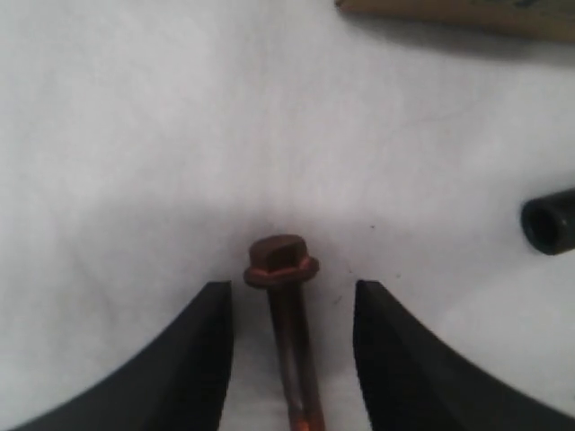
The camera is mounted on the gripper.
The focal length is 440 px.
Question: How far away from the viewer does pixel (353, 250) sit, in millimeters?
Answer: 136 millimeters

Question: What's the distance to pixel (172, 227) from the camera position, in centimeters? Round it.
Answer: 13 centimeters

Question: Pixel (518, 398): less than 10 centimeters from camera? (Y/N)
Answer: Y

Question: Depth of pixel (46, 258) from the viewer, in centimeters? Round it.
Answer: 12 centimeters

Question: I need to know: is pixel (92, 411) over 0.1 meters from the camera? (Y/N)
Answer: N

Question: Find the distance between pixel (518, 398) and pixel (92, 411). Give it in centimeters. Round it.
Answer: 6 centimeters

